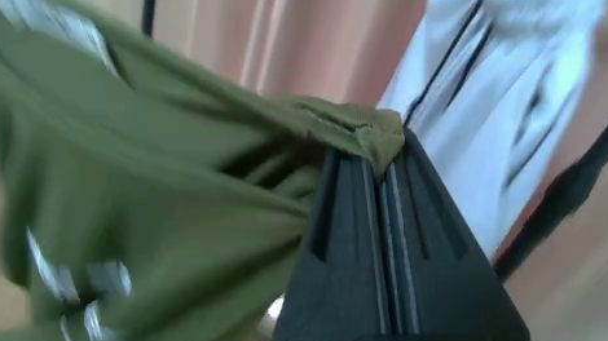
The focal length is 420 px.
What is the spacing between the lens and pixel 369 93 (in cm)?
78.9

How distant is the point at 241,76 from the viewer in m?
0.901

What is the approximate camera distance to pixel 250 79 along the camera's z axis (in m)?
0.909

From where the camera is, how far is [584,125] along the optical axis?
0.576m

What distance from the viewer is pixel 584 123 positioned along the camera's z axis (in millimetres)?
576

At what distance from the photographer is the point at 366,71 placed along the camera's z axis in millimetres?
763
